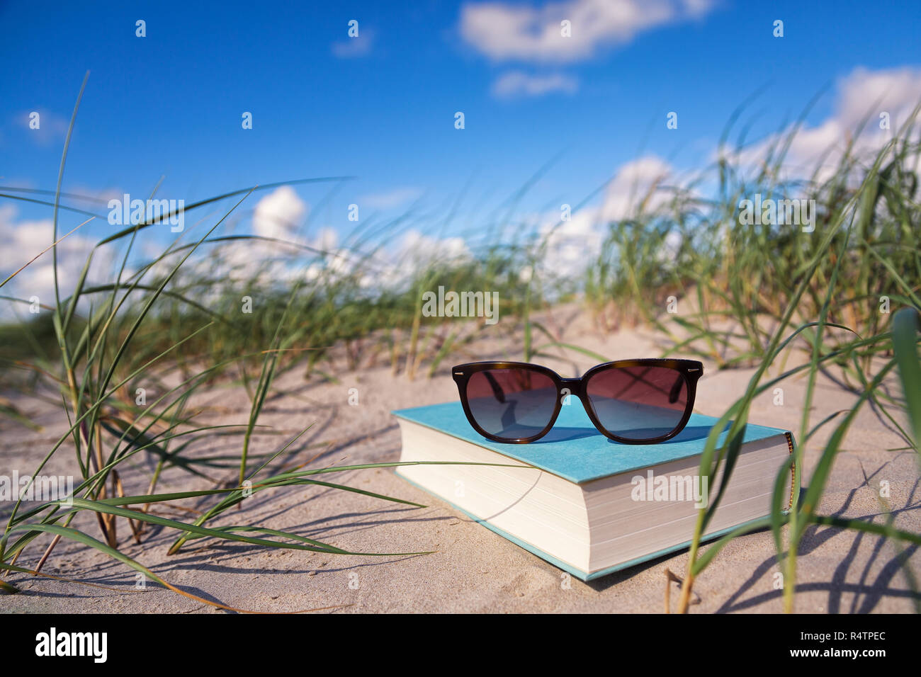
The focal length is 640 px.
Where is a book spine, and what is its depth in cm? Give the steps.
Position in the image: (791, 471)
Edges: (790, 432), (791, 509)
Size in pixels = √((791 - 790)² + (509 - 432)²) = 77 px
Real size ≈ 4.1 cm
Depth = focal length · real size / size in pixels = 640 · 4.1 / 77 = 34.1 cm
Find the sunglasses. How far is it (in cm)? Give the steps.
Position in the image: (599, 391)
Edges: (460, 400), (693, 398)
Size in pixels = √((693 - 460)² + (400 - 398)²) = 233 px
Real size ≈ 14.4 cm
Depth = focal length · real size / size in pixels = 640 · 14.4 / 233 = 39.6 cm
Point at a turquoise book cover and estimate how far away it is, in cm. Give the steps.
Position in the image: (580, 459)
Edges: (398, 468), (790, 446)
Size in pixels = √((790 - 398)² + (468 - 446)²) = 393 px
Real size ≈ 22.1 cm
Depth = focal length · real size / size in pixels = 640 · 22.1 / 393 = 36.0 cm
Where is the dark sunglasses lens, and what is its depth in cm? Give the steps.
Position in the image: (638, 401)
Edges: (589, 399), (687, 403)
Size in pixels = √((687 - 589)² + (403 - 399)²) = 98 px
Real size ≈ 6.0 cm
Depth = focal length · real size / size in pixels = 640 · 6.0 / 98 = 39.2 cm
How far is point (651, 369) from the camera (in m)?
0.386
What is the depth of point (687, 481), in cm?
33.8
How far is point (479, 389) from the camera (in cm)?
41.9
